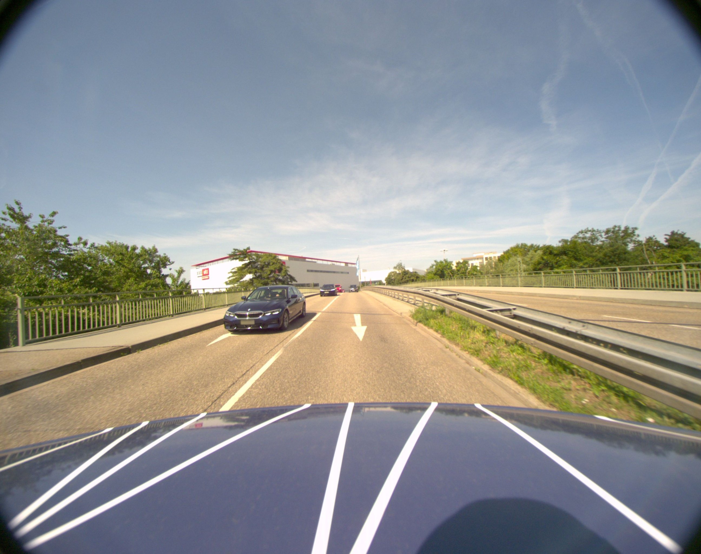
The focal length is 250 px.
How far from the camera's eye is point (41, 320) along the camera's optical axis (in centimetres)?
745

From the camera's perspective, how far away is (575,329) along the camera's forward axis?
269 inches

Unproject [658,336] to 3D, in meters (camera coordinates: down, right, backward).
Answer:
(1.34, 7.25, -5.82)

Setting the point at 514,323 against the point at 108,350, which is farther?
the point at 108,350

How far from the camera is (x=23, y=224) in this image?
1208 cm

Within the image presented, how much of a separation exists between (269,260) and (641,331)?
44481 mm

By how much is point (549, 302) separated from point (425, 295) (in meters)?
8.15

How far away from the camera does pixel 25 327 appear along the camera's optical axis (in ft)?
23.3

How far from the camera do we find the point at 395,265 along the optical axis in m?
73.2

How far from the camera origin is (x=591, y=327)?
271 inches

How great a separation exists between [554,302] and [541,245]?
7736 cm

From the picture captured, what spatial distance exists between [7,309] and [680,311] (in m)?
20.8

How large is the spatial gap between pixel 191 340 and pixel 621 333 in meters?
11.9

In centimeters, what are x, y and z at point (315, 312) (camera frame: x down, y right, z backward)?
(175, -195, -1307)

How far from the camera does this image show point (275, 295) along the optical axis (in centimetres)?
1075

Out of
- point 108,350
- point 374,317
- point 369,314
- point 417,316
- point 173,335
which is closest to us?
point 108,350

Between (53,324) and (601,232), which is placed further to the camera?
(601,232)

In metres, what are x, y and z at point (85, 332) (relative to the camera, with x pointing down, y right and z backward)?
(1.59, -8.08, -7.45)

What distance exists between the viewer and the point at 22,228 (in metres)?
11.8

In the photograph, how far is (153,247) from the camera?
51.2 meters

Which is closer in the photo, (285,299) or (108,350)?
(108,350)

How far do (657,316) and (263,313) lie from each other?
1283cm

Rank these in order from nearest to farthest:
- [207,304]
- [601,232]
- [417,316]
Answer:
[417,316]
[207,304]
[601,232]
